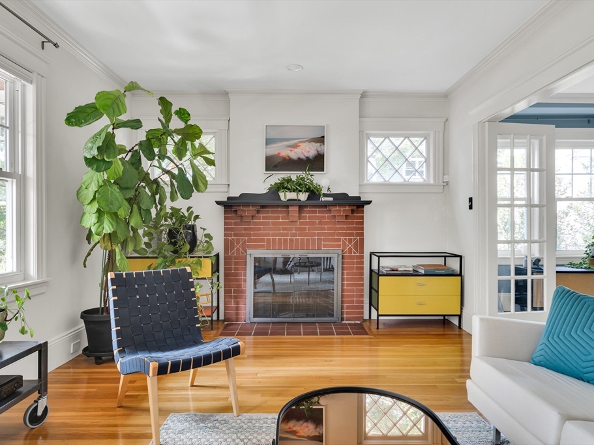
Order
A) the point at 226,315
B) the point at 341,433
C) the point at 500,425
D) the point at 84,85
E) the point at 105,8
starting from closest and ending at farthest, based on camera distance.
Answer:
1. the point at 341,433
2. the point at 500,425
3. the point at 105,8
4. the point at 84,85
5. the point at 226,315

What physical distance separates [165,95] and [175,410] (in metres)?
3.43

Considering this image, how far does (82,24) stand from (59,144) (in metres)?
0.93

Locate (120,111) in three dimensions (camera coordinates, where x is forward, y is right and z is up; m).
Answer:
(2.61, -1.18, 0.75)

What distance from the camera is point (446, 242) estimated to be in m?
4.49

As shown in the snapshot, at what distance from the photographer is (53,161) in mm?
3006

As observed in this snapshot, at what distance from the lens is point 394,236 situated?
4484mm

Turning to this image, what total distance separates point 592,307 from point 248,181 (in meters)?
3.32

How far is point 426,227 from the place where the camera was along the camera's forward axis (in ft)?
14.8

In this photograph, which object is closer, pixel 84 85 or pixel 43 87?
pixel 43 87

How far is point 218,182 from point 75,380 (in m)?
2.40

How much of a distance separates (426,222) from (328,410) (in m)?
3.35

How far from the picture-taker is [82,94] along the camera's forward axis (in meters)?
3.42

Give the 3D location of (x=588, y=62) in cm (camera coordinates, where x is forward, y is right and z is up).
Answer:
(229, 174, 96)

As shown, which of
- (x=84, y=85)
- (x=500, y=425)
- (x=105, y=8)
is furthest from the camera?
(x=84, y=85)

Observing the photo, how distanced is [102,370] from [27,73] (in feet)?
7.22

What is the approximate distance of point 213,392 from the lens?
2524 millimetres

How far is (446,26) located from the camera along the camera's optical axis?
9.52 ft

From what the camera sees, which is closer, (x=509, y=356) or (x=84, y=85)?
(x=509, y=356)

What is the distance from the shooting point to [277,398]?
2.42 meters

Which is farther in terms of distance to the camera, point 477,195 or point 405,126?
point 405,126

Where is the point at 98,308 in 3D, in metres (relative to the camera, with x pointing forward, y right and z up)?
(3.34, -1.71, -0.74)

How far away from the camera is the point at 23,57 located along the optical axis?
2636mm
